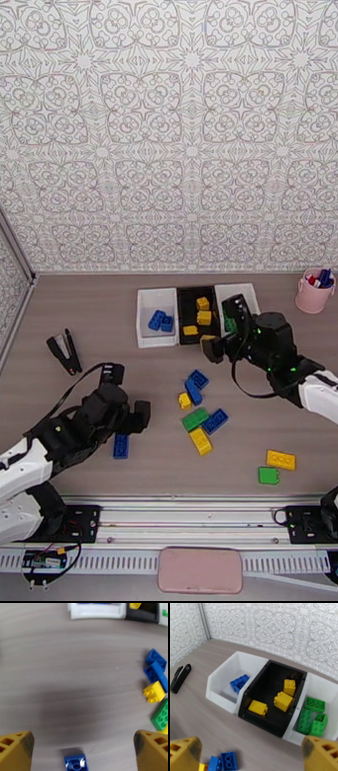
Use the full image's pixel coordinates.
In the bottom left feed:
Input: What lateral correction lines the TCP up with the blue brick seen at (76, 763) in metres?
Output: left 0.010 metres
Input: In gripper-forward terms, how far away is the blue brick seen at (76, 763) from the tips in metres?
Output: 0.010 metres
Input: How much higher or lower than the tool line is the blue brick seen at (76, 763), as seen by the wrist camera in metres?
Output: down 0.080 metres
